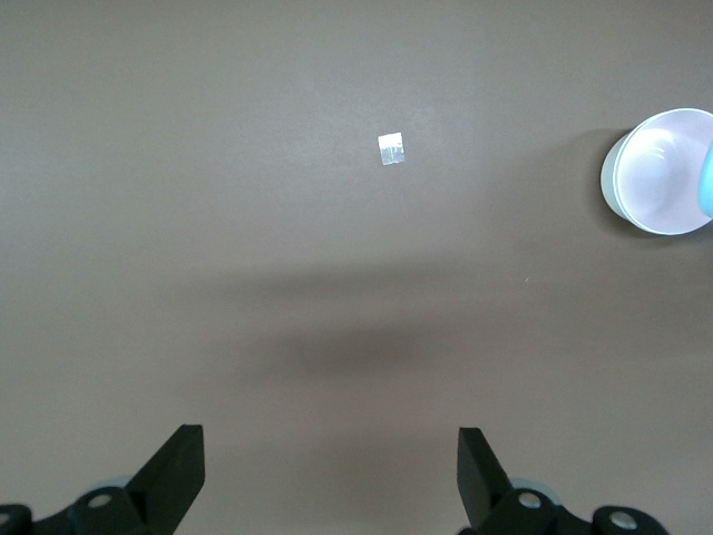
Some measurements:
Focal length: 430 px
Aiming the tool tip at the small white tape square at [390, 148] without moving forward requires 4.2 centimetres to the right and 16.6 centimetres up.
Measured along the approach axis, the fingertips are short of the small white tape square at [390, 148] by 30.8 centimetres.
